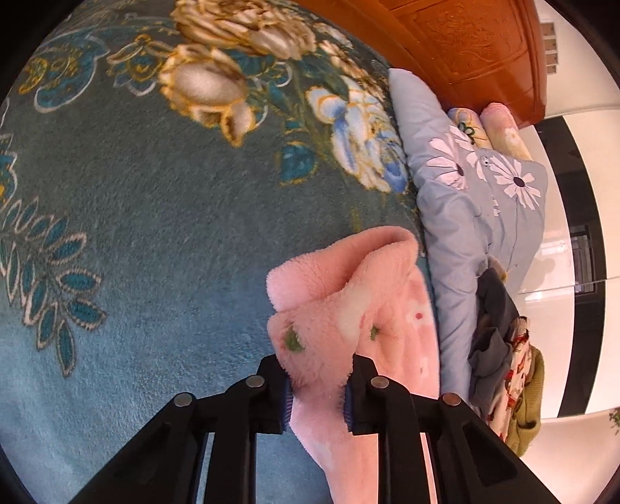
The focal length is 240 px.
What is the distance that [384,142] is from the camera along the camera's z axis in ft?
0.980

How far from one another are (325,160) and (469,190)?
13.24 inches

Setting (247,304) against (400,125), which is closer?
(247,304)

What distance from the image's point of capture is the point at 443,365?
31.2cm

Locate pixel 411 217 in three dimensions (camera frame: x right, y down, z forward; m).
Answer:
(0.139, -0.077, 0.309)

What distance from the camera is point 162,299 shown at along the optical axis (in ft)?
0.354

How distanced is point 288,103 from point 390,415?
0.822ft

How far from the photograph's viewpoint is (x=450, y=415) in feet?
0.182

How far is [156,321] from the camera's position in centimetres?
10.4

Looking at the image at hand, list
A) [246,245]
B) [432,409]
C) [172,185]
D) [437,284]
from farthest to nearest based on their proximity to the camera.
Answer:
1. [437,284]
2. [246,245]
3. [172,185]
4. [432,409]

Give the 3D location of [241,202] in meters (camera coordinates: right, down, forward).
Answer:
(-0.048, -0.047, 0.149)

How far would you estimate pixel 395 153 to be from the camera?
1.035 feet

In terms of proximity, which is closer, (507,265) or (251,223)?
(251,223)

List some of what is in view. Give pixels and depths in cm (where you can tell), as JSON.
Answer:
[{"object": "grey-blue daisy quilt", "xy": [465, 217], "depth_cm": 30.0}, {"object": "folded pink fleece garment", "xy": [349, 306]}, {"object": "teal floral blanket", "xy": [155, 233], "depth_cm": 10.9}, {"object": "orange wooden headboard", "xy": [465, 50]}]

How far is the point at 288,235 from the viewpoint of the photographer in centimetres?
17.1

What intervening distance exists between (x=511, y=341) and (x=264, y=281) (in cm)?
44.5

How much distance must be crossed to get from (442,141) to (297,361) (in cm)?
37.2

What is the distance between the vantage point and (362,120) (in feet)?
0.892
